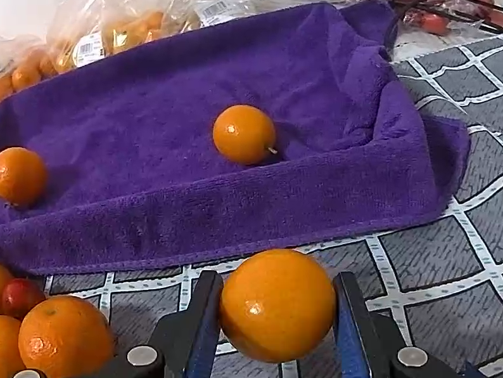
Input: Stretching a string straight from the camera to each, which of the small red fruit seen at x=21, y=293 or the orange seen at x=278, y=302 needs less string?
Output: the orange
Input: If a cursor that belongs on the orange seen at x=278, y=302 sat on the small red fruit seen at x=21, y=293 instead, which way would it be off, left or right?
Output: left
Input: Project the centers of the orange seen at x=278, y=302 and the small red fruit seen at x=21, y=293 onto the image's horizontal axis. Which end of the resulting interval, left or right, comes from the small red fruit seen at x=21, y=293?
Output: left
